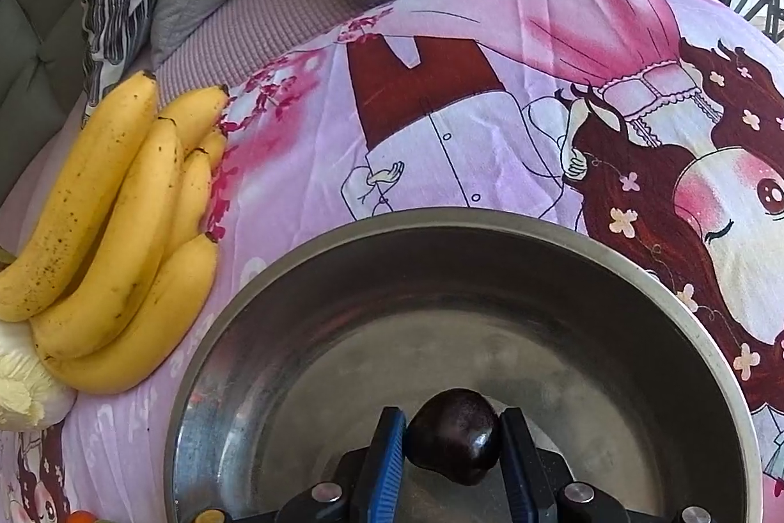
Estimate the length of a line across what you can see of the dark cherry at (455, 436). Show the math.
Actual span ≈ 2.8 cm
Edge pixels: (440, 473), (474, 391)
Apparent span = √((474 - 440)² + (473 - 391)²) = 89 px
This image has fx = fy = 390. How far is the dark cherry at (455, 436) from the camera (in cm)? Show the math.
Depth = focal length · actual span / apparent span = 390 · 2.8 / 89 = 12.3 cm
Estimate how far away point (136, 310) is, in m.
0.170
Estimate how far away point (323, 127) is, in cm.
20.3
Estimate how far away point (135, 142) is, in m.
0.135
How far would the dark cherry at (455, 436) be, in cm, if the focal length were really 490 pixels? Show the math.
Depth = focal length · actual span / apparent span = 490 · 2.8 / 89 = 15.4 cm
